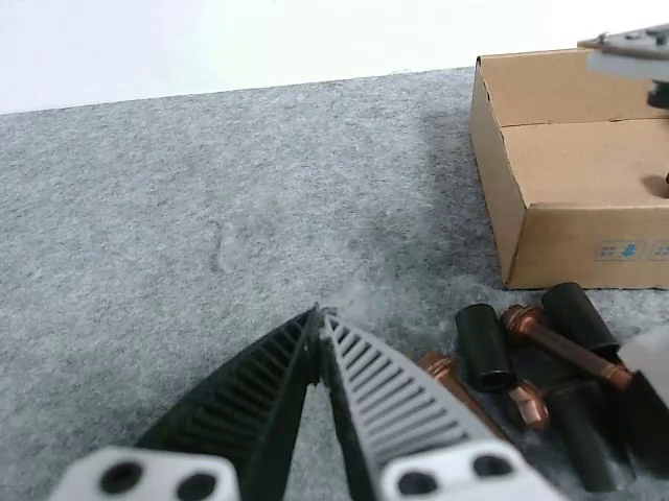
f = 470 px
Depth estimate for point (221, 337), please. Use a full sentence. In this image, the depth of point (221, 337) is roughly 23.1 centimetres.
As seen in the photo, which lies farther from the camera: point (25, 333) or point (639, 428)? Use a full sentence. Between point (639, 428) and point (25, 333), the one that lies farther from the camera is point (25, 333).
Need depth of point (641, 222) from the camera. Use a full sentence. From the lens, point (641, 222) is about 19.3 centimetres away.
